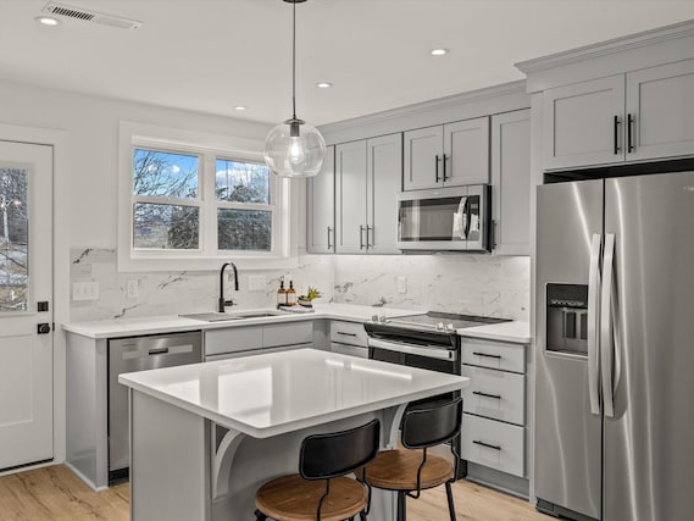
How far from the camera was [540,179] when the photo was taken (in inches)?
130

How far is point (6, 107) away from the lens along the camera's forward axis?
379cm

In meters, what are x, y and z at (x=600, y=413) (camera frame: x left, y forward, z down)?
(-1.21, 2.90, 0.73)

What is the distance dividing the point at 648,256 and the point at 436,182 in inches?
67.9

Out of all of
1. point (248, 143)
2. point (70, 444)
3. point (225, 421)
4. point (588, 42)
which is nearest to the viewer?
point (225, 421)

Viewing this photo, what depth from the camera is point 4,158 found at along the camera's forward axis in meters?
3.78

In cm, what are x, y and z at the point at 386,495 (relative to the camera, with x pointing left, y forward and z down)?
(-17, 262, 101)

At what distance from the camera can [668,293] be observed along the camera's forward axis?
8.83ft

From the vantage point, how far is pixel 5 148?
149 inches

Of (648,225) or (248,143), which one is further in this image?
(248,143)

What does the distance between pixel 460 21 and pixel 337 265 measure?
121 inches

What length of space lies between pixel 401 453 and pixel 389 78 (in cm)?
223

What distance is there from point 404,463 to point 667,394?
4.20ft

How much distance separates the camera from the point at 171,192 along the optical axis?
4632 millimetres

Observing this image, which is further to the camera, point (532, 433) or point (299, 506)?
point (532, 433)

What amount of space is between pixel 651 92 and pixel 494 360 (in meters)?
1.62

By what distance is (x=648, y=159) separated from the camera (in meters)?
2.87

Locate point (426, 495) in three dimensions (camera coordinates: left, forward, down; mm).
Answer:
(-451, 3464, 1337)

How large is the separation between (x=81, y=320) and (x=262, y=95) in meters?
1.92

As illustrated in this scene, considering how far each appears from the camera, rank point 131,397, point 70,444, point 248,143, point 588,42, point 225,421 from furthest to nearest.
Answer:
point 248,143 → point 70,444 → point 588,42 → point 131,397 → point 225,421

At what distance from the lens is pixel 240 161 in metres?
5.01

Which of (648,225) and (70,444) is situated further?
(70,444)

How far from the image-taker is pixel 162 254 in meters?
4.55
